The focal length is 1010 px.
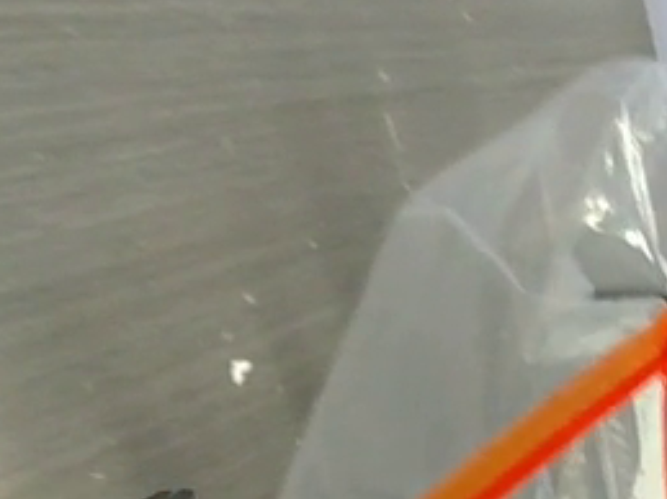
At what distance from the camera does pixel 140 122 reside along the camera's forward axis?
0.356m

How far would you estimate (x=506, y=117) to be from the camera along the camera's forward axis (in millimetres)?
557

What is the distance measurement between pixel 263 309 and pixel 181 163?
0.058m

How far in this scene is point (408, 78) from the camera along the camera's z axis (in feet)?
1.602

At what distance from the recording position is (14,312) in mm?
303

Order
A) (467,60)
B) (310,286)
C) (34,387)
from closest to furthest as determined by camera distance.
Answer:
(34,387), (310,286), (467,60)

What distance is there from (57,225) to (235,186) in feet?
0.257

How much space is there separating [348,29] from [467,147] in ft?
0.308

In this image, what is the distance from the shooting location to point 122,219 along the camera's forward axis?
0.340m

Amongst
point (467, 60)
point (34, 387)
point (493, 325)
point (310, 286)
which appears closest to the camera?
point (493, 325)

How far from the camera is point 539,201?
295 mm

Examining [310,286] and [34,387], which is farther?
[310,286]

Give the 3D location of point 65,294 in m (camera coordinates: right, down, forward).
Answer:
(-0.078, 0.014, 0.317)

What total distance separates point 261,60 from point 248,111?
0.96 inches

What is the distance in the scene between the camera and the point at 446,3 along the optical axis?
531 mm

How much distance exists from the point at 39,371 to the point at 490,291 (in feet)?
0.441

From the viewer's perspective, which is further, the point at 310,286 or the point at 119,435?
the point at 310,286

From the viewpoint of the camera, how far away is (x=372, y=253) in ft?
1.433

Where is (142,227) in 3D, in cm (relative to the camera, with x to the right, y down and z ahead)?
(-6.0, -0.6, 34.6)

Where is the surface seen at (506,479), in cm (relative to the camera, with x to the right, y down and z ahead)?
(3.6, 4.9, 21.0)

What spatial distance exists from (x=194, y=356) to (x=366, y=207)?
0.406 ft

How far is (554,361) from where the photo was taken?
22.3 cm
